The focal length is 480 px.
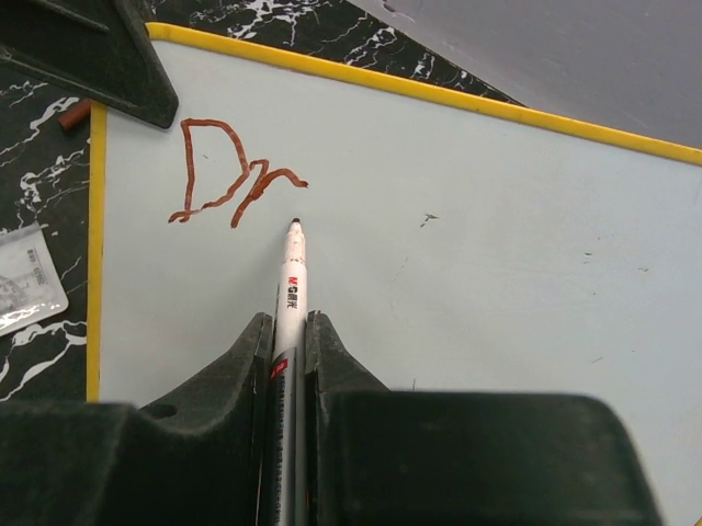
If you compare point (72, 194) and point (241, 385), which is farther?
point (72, 194)

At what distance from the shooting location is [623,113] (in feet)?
1.822

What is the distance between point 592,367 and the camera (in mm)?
237

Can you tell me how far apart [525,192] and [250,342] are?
0.140 metres

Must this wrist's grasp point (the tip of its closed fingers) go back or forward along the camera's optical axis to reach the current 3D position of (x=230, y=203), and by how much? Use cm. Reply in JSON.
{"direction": "forward", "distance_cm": 4.9}

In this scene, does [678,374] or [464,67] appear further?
[464,67]

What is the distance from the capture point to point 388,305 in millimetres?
219

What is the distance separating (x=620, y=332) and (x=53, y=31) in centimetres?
26.3

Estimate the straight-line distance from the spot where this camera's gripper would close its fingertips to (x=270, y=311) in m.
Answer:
0.072

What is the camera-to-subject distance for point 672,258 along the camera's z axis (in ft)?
0.715

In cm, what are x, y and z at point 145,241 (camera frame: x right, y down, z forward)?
(-9.0, -0.9, 20.1)

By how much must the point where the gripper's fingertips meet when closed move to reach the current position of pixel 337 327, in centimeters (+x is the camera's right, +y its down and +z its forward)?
(1.2, 1.1, 7.4)

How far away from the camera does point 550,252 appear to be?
21.4 cm

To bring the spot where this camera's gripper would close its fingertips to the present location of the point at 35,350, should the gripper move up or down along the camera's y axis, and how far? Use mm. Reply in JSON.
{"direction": "down", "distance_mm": 43}

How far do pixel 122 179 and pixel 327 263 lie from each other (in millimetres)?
93

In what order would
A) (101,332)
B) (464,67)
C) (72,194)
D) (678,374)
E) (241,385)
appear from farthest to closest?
(464,67) → (72,194) → (678,374) → (101,332) → (241,385)

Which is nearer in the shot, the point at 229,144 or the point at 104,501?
the point at 104,501

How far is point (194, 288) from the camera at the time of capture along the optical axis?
21.1 centimetres

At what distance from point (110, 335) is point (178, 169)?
88mm

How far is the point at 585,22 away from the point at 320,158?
1.507 feet

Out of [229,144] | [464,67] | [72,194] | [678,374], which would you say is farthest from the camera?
[464,67]

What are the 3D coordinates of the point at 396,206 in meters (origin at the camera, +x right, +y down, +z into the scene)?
(0.019, -0.024, 0.201)

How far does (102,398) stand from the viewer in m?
0.226

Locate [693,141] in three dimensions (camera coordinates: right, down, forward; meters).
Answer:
(0.370, -0.131, 0.541)

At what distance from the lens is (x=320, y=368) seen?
0.094m

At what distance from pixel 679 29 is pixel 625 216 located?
39.0 cm

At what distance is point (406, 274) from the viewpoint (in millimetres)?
214
